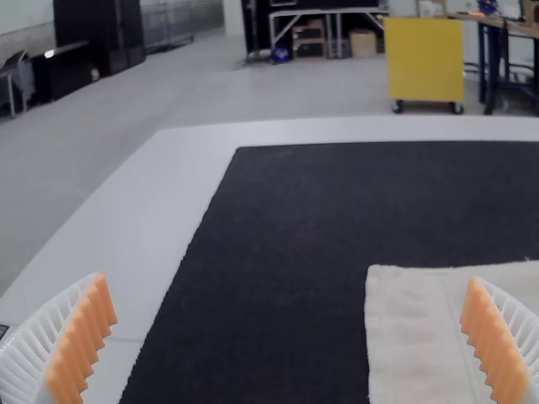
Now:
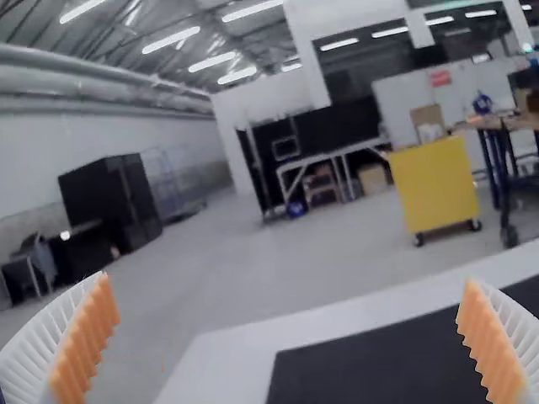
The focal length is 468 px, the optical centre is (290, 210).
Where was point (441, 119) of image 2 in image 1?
[445, 2]
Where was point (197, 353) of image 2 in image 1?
[153, 144]
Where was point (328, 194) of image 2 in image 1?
[316, 47]
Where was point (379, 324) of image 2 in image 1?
[348, 140]
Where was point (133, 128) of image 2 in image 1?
out of view
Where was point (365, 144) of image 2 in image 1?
[363, 9]
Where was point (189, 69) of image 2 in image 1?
out of view
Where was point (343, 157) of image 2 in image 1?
[338, 16]
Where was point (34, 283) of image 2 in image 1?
[11, 101]
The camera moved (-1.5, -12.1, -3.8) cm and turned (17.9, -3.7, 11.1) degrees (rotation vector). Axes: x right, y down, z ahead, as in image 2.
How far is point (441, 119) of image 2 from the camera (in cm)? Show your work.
In image 1: (445, 2)
Lens distortion: too large to triangulate
Depth by eye ≈ 366.7 cm
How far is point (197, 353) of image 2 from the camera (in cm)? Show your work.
In image 1: (153, 144)
Lens distortion: too large to triangulate
Depth by eye ≈ 107.4 cm
